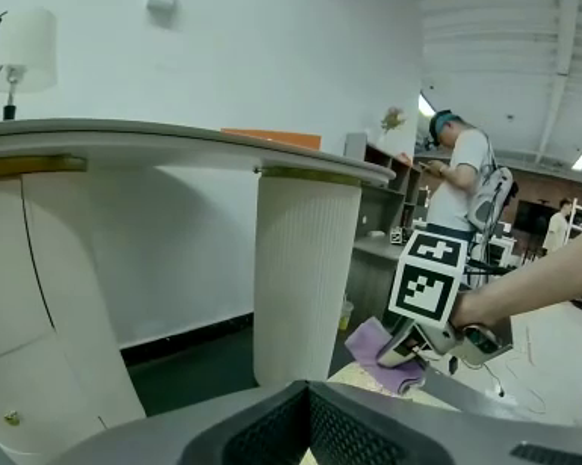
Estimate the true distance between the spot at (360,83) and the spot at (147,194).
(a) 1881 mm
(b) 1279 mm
b

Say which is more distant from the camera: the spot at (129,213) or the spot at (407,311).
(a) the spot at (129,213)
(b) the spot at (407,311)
a

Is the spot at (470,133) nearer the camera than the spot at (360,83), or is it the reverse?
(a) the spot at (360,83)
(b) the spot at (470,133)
b

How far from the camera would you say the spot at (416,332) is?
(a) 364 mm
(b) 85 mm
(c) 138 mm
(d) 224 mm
d

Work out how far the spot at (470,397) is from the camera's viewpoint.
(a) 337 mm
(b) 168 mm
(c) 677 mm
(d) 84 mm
c

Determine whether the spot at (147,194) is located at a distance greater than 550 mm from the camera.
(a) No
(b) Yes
b

